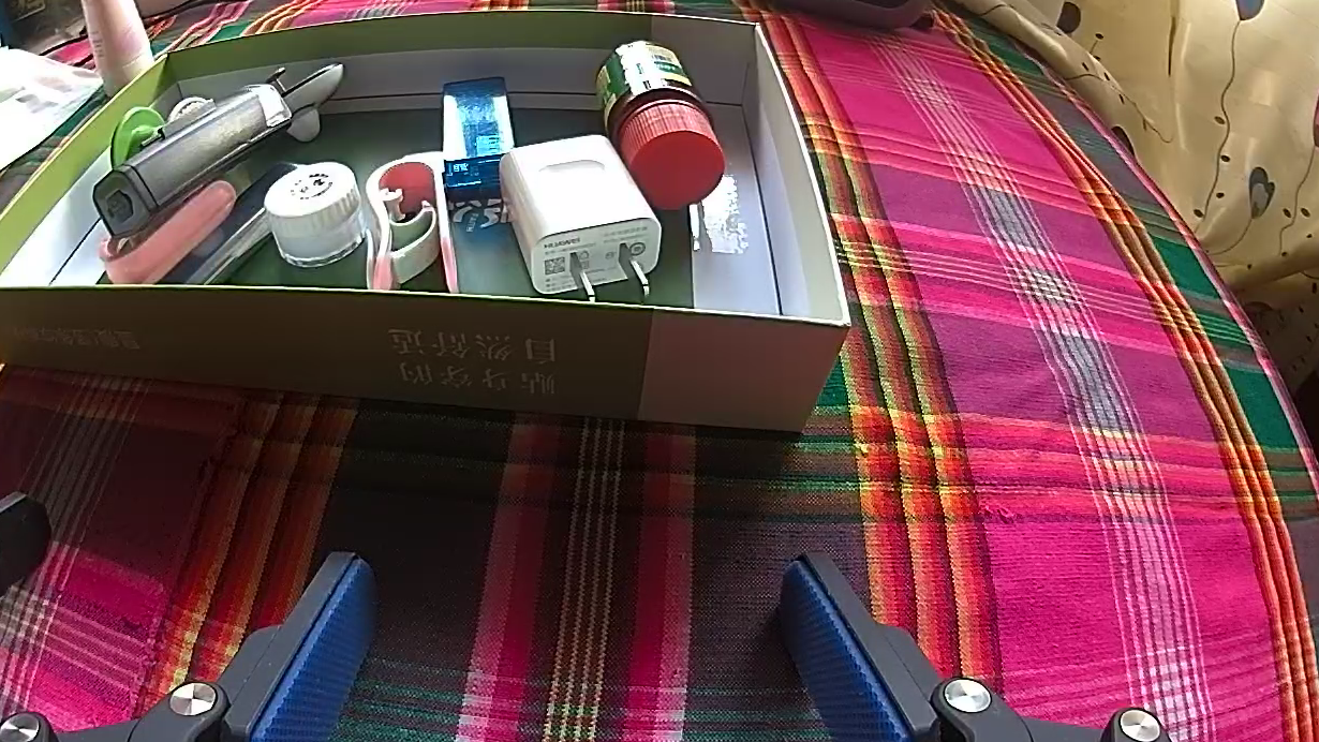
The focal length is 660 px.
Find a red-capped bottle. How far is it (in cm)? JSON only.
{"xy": [664, 131], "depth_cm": 16.3}
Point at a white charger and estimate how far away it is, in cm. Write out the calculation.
Pixel: (583, 211)
Endpoints: (516, 236), (640, 192)
Apparent size = √((640 - 516)² + (236 - 192)²) = 132 px
Actual size ≈ 3.3 cm
Depth = focal length × actual size / apparent size = 660 × 3.3 / 132 = 16.5 cm
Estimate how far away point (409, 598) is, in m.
0.120
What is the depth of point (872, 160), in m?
0.212
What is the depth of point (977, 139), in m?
0.230
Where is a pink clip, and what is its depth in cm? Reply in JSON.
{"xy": [405, 206], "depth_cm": 17.3}
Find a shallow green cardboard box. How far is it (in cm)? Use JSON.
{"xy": [406, 361], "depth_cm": 13.4}
